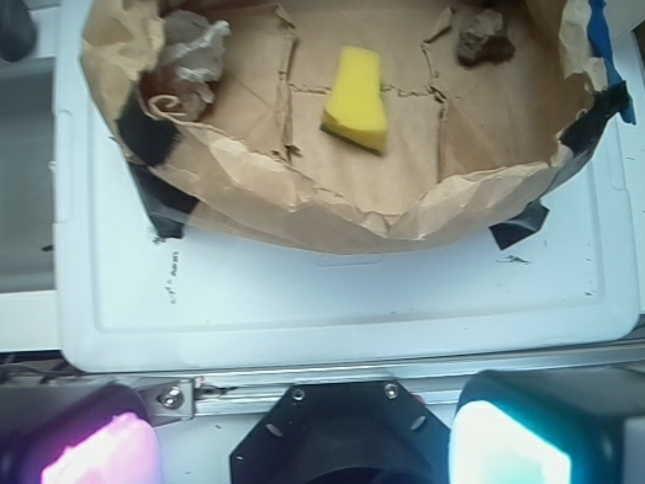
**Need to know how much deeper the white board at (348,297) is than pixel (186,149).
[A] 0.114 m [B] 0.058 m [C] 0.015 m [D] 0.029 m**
A

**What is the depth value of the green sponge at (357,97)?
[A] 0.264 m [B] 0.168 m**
A

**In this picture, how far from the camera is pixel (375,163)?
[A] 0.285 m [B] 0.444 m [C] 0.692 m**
A

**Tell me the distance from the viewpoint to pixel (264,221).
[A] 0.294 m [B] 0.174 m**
B

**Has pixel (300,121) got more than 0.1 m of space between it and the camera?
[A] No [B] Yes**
B

